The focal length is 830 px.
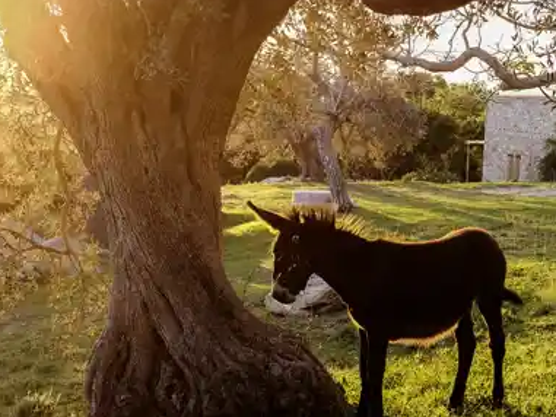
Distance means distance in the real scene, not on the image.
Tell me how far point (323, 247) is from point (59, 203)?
7.56 metres

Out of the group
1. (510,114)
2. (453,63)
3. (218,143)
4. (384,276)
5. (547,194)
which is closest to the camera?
(384,276)

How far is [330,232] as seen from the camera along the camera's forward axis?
8598mm

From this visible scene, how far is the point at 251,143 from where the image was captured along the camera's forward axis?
106 feet

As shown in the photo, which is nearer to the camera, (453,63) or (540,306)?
(540,306)

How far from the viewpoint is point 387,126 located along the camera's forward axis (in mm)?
38381

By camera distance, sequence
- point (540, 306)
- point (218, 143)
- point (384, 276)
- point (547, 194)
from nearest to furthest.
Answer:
point (384, 276), point (218, 143), point (540, 306), point (547, 194)

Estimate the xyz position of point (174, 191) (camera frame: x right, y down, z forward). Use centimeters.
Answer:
(-116, -20, 956)

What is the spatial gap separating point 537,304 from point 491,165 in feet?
128

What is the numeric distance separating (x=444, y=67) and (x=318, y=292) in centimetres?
621

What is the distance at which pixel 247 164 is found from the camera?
53557 mm

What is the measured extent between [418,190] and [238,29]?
1269 inches

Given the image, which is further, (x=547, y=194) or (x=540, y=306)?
(x=547, y=194)

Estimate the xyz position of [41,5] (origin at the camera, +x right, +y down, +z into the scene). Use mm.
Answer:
(-2690, -2339, 9638)

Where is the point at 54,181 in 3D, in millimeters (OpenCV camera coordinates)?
(-3741, -487, 14524)

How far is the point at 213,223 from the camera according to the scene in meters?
10.1

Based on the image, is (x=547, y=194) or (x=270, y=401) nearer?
(x=270, y=401)

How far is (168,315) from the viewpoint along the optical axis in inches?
374

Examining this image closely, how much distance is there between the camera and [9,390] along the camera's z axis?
50.9 feet

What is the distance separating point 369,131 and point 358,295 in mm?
29522

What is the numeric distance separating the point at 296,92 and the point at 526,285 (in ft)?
22.0

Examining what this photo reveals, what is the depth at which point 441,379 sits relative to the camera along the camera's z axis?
37.0 feet

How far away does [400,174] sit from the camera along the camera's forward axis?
5475 cm
